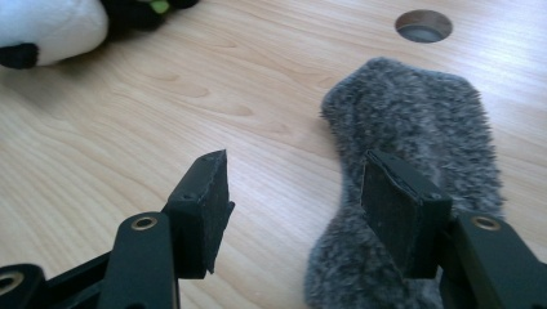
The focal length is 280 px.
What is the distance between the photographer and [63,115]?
10.55 inches

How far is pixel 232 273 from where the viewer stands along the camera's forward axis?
17.0 centimetres

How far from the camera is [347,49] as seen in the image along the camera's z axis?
0.258 metres

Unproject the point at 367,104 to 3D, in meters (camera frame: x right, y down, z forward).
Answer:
(0.056, -0.029, 0.167)

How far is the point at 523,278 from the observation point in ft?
0.169

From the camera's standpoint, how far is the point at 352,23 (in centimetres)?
27.6

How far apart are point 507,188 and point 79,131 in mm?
334

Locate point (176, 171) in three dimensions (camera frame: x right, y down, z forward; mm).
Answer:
(-74, 14, 215)

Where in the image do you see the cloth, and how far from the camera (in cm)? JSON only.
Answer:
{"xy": [414, 122], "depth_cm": 14.6}

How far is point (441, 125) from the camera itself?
6.79 inches

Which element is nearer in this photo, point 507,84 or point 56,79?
point 507,84

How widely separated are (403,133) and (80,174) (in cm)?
24.1

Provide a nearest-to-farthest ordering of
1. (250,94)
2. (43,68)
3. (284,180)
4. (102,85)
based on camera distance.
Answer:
(284,180) → (250,94) → (102,85) → (43,68)

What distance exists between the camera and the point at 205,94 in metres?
0.254

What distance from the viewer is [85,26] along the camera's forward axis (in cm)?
26.9

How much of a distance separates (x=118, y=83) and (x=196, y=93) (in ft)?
0.298

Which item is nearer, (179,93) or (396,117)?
(396,117)

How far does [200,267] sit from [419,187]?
2.41 inches
